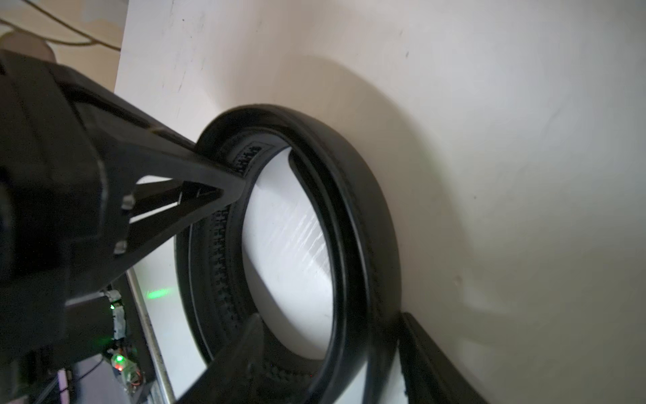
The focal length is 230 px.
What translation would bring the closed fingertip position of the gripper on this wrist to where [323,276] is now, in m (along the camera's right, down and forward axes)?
(-0.001, -0.013, 0.025)

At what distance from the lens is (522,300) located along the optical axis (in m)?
0.075

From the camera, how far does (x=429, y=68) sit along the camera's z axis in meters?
0.088

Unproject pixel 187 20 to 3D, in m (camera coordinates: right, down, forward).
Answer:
(-0.122, -0.148, 0.201)

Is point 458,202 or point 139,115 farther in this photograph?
point 139,115

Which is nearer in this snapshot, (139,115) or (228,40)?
(139,115)

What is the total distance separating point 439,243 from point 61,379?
46.3cm

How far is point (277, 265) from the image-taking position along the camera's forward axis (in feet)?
0.455

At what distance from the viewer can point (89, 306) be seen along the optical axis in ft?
0.900

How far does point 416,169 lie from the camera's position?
0.092 meters

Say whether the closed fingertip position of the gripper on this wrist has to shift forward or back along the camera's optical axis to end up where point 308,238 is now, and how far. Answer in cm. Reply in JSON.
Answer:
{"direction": "forward", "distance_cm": 3.0}

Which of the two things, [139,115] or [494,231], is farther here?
[139,115]

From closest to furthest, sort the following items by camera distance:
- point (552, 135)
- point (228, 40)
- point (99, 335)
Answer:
1. point (552, 135)
2. point (228, 40)
3. point (99, 335)

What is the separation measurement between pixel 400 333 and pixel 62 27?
0.554m

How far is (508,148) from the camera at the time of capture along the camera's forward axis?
7.5cm

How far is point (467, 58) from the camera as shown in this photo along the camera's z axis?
8.1 centimetres

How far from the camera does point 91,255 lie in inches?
3.35

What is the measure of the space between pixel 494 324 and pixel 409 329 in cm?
2.9

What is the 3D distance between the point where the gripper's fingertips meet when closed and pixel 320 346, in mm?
36

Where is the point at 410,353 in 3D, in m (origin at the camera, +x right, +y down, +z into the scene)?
(0.030, 0.051, 0.080)

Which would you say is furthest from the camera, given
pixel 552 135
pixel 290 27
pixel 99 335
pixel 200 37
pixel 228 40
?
pixel 99 335

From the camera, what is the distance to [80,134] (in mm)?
72

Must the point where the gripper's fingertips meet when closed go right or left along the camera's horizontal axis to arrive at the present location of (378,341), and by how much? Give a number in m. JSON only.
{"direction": "right", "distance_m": 0.018}

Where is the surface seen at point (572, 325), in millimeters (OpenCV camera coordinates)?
(76, 36, 69)

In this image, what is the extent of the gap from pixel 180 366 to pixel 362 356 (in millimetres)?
218

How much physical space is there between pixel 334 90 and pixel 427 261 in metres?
0.085

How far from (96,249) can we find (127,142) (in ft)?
0.132
